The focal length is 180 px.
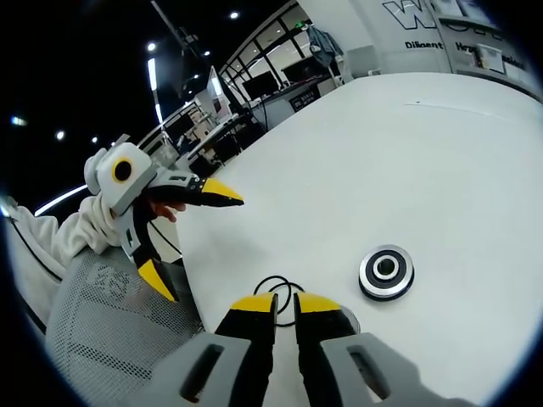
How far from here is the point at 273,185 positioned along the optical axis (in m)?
0.312

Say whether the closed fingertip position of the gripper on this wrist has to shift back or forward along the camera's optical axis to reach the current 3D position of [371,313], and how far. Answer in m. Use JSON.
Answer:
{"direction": "back", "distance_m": 0.021}

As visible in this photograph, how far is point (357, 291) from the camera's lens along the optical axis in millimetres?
124

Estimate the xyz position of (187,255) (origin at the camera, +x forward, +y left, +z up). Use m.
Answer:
(0.293, 0.170, -0.087)

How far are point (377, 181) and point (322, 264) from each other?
123 mm

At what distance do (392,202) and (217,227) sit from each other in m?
0.275

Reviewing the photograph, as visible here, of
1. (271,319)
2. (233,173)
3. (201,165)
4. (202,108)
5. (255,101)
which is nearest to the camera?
(271,319)

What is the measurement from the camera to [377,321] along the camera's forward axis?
9.7 centimetres

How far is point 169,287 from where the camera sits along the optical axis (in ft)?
0.436

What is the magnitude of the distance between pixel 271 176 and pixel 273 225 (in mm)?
138

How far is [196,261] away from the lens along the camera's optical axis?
26.5cm

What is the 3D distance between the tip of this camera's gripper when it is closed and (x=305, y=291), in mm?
31

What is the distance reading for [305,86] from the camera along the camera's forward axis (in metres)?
1.776

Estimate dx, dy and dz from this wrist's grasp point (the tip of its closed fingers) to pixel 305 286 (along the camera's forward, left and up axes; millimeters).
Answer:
(27, -18, -9)

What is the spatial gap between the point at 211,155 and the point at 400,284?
3.631 meters

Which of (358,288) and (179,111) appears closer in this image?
(358,288)

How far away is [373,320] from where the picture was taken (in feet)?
0.328

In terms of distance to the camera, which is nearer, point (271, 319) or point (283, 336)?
point (271, 319)

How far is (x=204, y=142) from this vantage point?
642 mm

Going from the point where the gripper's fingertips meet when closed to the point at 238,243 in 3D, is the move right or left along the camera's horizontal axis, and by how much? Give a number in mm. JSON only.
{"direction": "left", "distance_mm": 62}

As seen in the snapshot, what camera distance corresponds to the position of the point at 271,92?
90.95 inches

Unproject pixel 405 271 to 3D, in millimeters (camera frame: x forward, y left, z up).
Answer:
(99, -88, -45)

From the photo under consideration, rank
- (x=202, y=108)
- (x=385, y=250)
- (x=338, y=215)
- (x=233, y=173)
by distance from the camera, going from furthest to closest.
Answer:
(x=202, y=108) > (x=233, y=173) > (x=338, y=215) > (x=385, y=250)

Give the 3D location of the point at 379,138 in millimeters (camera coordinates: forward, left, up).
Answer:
(258, -170, 120)

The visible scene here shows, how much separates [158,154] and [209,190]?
5558 mm

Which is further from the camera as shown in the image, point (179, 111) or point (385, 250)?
point (179, 111)

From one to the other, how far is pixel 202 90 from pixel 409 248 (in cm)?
586.3
